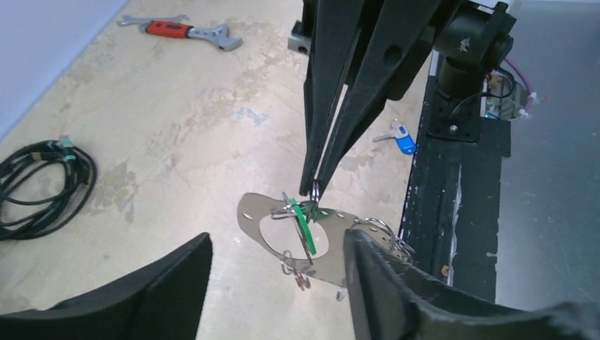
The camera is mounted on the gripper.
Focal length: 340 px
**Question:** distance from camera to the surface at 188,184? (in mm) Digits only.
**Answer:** 500

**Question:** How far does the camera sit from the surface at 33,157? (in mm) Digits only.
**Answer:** 556

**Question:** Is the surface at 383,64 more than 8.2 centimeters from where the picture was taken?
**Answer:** yes

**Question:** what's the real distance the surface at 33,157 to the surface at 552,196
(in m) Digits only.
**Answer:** 0.778

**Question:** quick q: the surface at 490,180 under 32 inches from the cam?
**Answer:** yes

